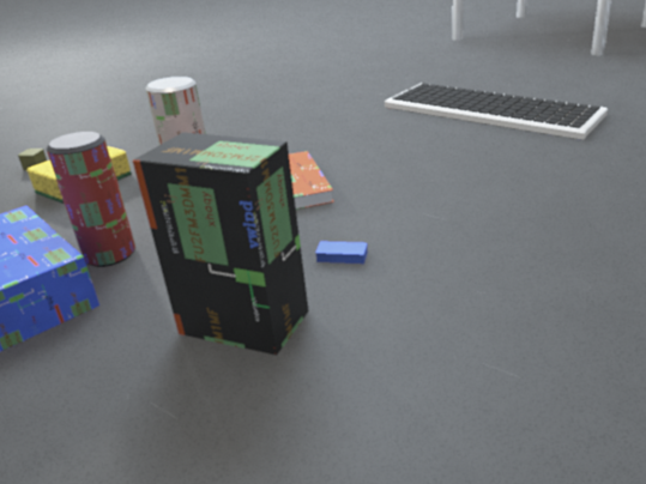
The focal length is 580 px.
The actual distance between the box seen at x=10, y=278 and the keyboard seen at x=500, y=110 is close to 73 cm.
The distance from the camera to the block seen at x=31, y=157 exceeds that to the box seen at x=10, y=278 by 36 cm.
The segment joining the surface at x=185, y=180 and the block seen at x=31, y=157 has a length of 57 cm.
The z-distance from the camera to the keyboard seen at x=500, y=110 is 92 cm.
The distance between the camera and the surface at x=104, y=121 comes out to 108 cm.
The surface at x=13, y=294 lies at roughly 52 cm from the camera.
